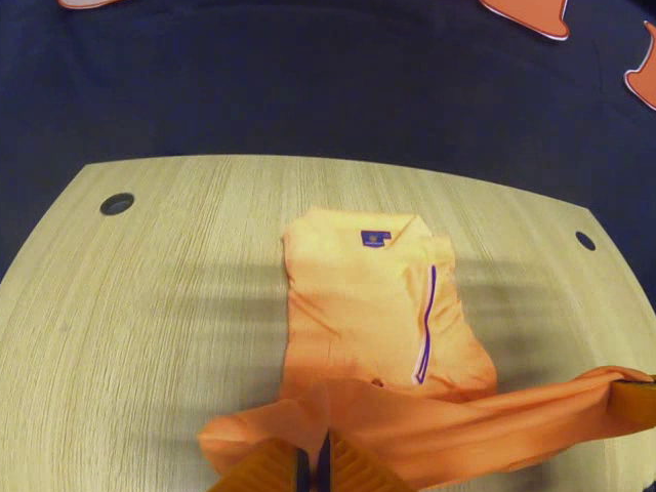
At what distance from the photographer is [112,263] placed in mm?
357

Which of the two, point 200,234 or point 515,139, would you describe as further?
point 515,139

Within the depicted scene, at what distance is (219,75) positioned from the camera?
1.380 feet

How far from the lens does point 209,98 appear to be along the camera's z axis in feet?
1.482

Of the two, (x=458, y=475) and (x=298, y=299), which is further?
(x=298, y=299)

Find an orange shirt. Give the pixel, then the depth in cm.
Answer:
(375, 313), 33.5 cm

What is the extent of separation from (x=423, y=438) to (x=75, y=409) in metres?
0.312

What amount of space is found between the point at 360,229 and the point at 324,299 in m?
0.140

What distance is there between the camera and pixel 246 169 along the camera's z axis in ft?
1.785

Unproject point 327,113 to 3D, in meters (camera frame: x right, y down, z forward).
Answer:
(0.001, -0.248, 0.497)

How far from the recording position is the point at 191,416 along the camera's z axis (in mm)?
231

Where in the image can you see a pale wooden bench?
(119, 354)

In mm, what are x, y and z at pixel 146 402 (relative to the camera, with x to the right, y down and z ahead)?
(-168, 155, 233)

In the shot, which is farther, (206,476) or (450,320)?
(450,320)

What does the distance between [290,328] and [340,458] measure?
0.702 ft

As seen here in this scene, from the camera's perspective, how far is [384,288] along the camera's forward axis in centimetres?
36.1

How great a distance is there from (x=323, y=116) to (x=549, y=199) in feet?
1.815

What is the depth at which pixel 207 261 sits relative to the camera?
14.82 inches

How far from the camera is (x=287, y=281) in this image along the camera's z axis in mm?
366

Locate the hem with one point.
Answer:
(477,421)
